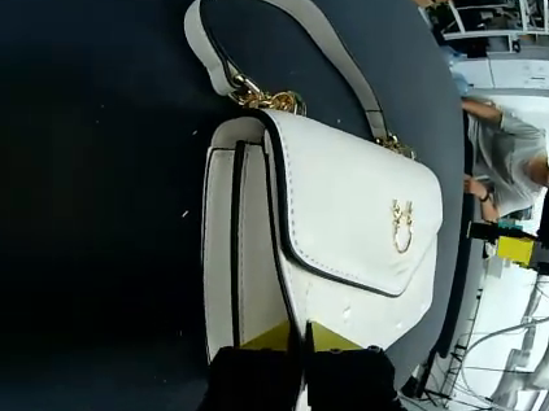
If you measured straight from point (191,254) to the bag at (339,217) with a ruler, what would you get? Roughly is fine. Use a full sentence.
Answer: Taking depth into account, point (191,254) and the bag at (339,217) are 0.07 meters apart.
What's the camera's distance to the bag at (339,217)? Roughly is fine. Use a full sentence.
Answer: From where the picture was taken, the bag at (339,217) is about 0.11 meters away.
How far does point (177,14) lie from the point of view of this shot? Roughly is fine. Use a full sentence.
Answer: From the viewpoint of this photo, point (177,14) is 0.10 meters away.
depth of point (508,187) relative to point (191,254), how much more
Roughly is fine. Use a full sentence.
Answer: Depth-wise, point (508,187) exceeds point (191,254) by 0.88 meters.
